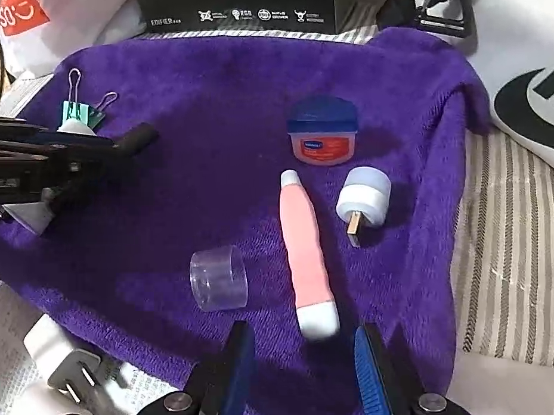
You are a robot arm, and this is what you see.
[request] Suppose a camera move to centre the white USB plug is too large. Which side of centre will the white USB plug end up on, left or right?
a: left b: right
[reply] a
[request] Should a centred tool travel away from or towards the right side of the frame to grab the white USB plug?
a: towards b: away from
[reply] a
